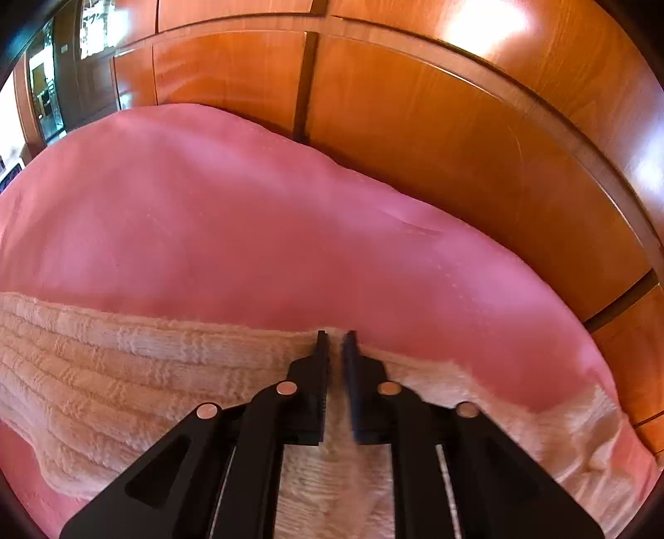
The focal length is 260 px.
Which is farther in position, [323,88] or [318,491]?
[323,88]

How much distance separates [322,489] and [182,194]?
0.178 metres

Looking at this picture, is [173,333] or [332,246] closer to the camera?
[173,333]

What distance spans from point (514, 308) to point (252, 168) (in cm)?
20.6

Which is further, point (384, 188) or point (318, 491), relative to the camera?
point (384, 188)

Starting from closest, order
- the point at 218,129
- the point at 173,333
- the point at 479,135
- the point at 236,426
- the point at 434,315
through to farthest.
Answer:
the point at 236,426, the point at 173,333, the point at 434,315, the point at 479,135, the point at 218,129

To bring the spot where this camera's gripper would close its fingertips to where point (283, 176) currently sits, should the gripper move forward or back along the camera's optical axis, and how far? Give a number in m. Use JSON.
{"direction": "forward", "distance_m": 0.035}

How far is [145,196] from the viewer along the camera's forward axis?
13.3 centimetres

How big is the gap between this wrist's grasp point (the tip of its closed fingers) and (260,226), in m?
0.077

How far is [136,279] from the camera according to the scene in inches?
4.10

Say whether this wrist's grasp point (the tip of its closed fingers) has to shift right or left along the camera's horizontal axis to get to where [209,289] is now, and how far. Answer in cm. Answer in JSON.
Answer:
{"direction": "left", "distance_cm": 5.8}

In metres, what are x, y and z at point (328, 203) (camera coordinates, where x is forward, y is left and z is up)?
(0.156, 0.001, 0.046)

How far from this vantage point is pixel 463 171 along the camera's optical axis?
7.04 inches

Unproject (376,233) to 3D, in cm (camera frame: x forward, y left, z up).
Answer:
(15.1, -2.8, 2.6)

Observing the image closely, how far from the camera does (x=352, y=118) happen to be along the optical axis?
20.4cm

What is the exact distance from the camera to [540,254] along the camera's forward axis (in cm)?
17.2

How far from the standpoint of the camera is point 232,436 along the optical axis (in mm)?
61

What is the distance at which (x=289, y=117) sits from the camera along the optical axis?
236 mm

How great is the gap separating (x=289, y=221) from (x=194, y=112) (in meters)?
0.203

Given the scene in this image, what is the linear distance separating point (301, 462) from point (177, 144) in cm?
24.1

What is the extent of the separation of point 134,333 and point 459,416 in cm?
13.1

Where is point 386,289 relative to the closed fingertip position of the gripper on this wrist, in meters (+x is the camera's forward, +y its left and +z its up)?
(0.003, -0.029, 0.030)

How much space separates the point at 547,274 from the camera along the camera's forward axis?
176 millimetres

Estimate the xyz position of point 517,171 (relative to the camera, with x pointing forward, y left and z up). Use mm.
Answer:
(148, -148, 83)

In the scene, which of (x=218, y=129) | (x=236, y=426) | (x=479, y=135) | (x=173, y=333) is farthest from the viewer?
(x=218, y=129)

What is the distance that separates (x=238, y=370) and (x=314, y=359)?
3.3 centimetres

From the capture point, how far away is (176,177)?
5.84 inches
